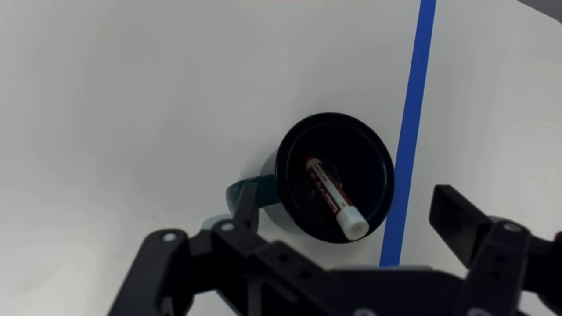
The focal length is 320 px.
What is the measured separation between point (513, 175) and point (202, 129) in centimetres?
39.9

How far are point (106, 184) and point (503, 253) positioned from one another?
0.30m

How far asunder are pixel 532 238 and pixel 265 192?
16.7cm

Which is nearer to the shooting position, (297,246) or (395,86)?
(297,246)

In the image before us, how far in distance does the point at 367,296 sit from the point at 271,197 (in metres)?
0.17

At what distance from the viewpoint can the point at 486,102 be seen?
43.4 centimetres

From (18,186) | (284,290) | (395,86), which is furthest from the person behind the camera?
(395,86)

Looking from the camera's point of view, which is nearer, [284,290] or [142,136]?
[284,290]

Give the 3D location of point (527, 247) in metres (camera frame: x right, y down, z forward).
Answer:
(0.080, 0.029, 0.105)

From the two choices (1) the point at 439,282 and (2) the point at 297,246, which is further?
(2) the point at 297,246

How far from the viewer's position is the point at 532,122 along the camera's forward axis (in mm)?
451

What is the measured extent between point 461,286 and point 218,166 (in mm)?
265

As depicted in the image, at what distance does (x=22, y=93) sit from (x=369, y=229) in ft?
1.05

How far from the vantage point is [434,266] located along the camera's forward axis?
1.195 ft

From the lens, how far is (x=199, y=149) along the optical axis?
318mm

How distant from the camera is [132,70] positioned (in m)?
0.32

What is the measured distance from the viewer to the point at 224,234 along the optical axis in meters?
0.11

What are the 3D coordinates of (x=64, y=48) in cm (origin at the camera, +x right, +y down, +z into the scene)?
(-20.5, -10.5, 30.2)

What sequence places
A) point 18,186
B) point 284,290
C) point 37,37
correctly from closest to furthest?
1. point 284,290
2. point 18,186
3. point 37,37

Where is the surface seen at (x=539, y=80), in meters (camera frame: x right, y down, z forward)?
(0.374, -0.116, 0.471)

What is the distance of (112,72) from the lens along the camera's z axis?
12.19 inches

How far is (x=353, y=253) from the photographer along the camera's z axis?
0.34 m

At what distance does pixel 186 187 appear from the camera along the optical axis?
30.8 cm
